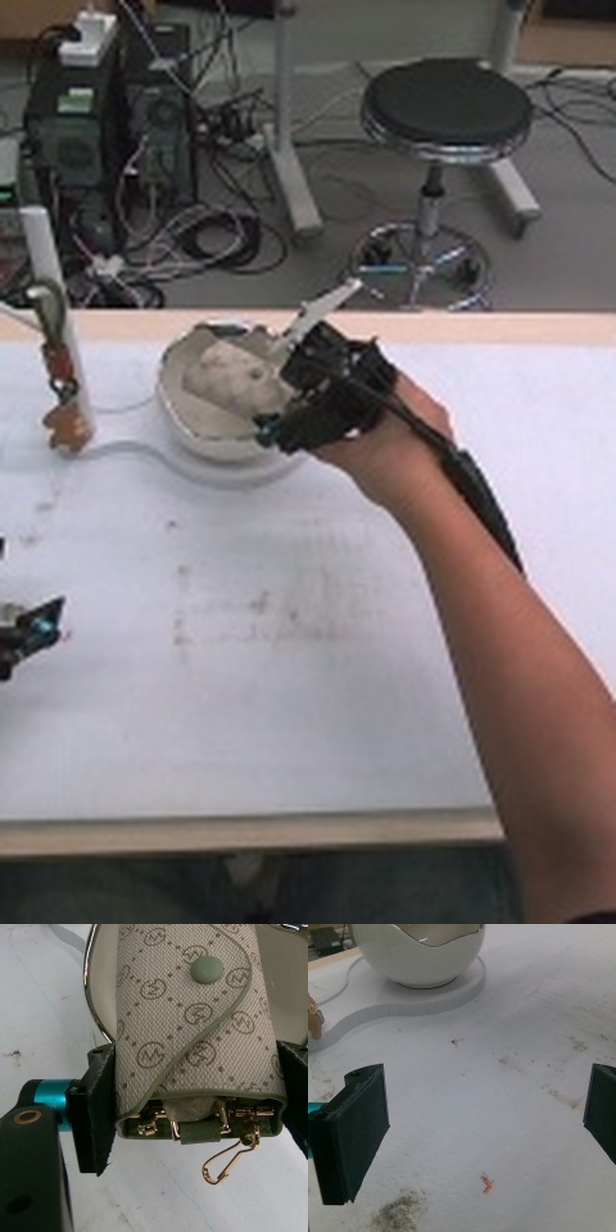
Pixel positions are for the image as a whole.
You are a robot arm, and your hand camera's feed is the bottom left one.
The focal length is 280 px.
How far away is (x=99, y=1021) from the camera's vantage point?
139mm

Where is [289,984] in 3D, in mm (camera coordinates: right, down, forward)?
(66, -46, 131)

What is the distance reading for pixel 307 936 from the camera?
12.1 centimetres

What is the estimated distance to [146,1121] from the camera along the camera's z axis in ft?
0.32

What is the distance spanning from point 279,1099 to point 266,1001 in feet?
0.12

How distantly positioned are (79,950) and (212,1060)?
20.2 cm

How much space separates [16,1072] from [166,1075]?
144 millimetres

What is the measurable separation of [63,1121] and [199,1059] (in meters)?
0.05

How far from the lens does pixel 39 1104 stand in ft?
0.28

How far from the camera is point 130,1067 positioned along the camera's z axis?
95 millimetres

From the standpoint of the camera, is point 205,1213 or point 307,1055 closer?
point 307,1055

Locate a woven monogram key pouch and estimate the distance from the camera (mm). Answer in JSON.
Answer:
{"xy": [192, 1033], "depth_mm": 92}

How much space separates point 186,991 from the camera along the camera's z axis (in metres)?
0.10

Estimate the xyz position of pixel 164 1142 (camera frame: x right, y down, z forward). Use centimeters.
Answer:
(0.8, 4.5, 19.1)

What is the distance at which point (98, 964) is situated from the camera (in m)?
0.15

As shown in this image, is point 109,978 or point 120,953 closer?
point 120,953

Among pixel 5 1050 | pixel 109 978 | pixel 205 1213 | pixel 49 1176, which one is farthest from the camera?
pixel 5 1050

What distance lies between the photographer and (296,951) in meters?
0.13
